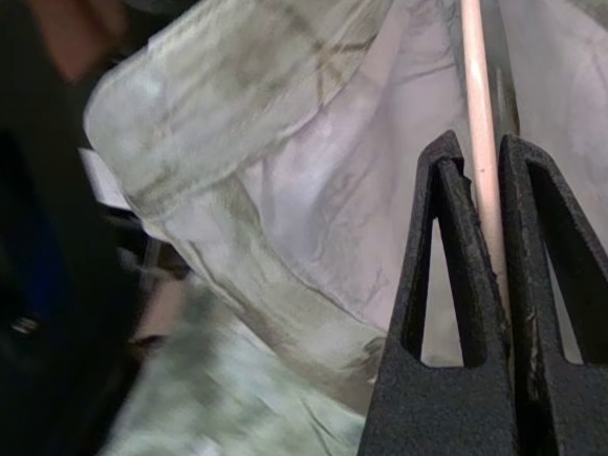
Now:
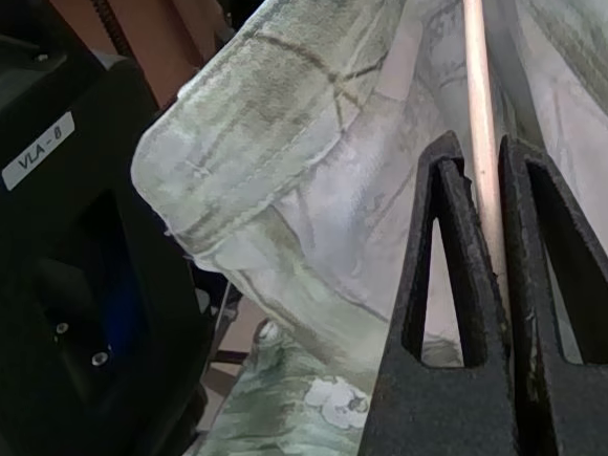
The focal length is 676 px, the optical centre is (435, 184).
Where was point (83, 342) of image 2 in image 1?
[5, 308]
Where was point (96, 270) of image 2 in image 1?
[8, 225]
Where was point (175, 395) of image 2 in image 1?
[108, 356]
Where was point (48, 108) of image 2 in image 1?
out of view
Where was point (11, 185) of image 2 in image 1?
out of view
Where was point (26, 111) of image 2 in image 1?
out of view
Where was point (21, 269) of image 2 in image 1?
out of view
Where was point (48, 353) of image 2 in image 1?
out of view
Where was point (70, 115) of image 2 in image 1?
out of view
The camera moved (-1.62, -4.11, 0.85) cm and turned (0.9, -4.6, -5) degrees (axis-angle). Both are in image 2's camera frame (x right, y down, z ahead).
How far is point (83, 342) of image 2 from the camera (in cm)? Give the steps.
In image 1: (5, 308)
Lens distortion: small
With the camera's turn undone = (5, 308) rotated by (-0.9, 4.6, 5) degrees = (68, 279)
Shift in y = 279 - 342 = -63 px
Pixels from centre = 279 - 184 = 95 px
Depth = (focal length × move down - pixels from centre × move ahead) / shift = (676 × (-4.11) - 95 × 0.85) / (-63) = (-2778.36 - 80.75) / (-63) = -2859.11 / (-63) = 45.4 cm
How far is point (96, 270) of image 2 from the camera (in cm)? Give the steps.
In image 1: (8, 225)
Lens distortion: small
With the camera's turn undone = (8, 225) rotated by (-0.9, 4.6, 5) degrees = (78, 200)
Shift in y = 200 - 270 = -70 px
Pixels from centre = 200 - 184 = 16 px
Depth = (focal length × move down - pixels from centre × move ahead) / shift = (676 × (-4.11) - 16 × 0.85) / (-70) = (-2778.36 - 13.6) / (-70) = -2791.96 / (-70) = 39.9 cm
